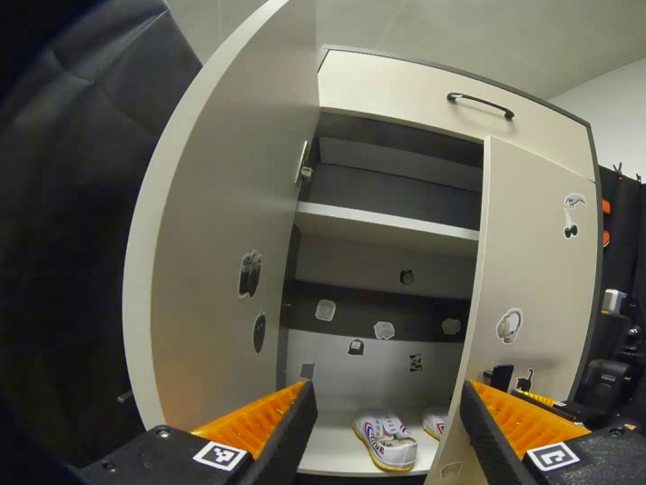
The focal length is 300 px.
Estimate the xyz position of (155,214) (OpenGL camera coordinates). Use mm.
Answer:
(-66, 13, -99)

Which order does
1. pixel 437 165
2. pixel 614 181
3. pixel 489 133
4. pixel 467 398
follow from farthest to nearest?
pixel 614 181 → pixel 437 165 → pixel 489 133 → pixel 467 398

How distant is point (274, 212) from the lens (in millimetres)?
280

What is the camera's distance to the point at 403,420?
1.754 feet

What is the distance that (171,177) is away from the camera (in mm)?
101

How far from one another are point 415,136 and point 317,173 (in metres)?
0.305

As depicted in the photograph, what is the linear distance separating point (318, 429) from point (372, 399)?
17.3 centimetres

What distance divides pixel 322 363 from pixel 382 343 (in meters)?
0.151

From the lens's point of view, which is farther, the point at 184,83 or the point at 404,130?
the point at 184,83

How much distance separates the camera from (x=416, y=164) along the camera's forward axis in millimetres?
554

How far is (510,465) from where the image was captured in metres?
0.048

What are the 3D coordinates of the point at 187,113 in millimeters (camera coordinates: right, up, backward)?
(-62, 62, -105)

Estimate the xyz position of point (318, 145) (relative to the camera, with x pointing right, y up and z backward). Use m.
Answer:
(-0.016, 0.219, -0.556)

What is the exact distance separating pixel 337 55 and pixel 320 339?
25.57 inches

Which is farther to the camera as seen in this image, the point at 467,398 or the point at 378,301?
the point at 378,301

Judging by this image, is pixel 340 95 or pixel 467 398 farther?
pixel 340 95

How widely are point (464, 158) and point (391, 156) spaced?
0.149 metres

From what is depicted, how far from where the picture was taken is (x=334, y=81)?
1.319 ft

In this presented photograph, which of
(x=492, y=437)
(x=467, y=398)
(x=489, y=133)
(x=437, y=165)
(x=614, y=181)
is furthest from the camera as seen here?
(x=614, y=181)

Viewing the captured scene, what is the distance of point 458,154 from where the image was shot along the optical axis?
440 mm

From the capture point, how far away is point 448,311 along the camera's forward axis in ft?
1.958

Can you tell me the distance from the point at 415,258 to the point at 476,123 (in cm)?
35.2

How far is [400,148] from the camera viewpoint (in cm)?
48.1
